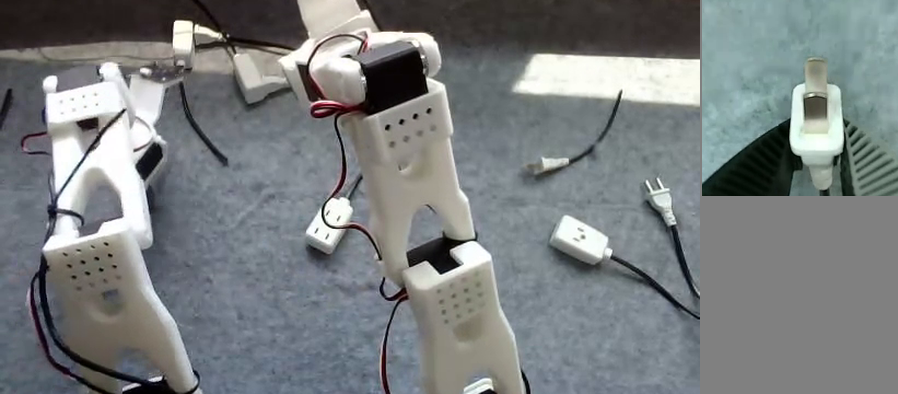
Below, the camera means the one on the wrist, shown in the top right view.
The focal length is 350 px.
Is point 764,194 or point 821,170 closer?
point 764,194

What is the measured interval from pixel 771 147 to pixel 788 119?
1.6 cm

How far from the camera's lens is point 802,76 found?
0.119 m

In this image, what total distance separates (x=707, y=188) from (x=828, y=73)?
0.171ft

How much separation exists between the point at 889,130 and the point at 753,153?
57 mm

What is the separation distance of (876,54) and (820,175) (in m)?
0.046

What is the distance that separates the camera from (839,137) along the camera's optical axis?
0.106m

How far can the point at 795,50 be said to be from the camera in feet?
0.369

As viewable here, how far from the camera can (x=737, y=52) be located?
0.368 feet

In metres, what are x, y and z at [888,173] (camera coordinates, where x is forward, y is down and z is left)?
(0.096, 0.021, -0.024)

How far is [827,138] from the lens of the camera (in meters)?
0.107

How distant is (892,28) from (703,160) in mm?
87

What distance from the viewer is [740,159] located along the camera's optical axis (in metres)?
0.105

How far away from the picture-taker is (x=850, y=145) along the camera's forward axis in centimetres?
10.8

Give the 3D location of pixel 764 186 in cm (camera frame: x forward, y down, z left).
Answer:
(9.7, 2.4, 1.0)

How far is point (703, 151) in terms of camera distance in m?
0.138

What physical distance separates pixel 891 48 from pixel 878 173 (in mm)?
42

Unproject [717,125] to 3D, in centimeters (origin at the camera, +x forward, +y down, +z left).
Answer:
(13.0, 1.0, 3.0)

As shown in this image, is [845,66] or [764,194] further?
[845,66]

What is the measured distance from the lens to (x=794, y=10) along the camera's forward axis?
10.4cm
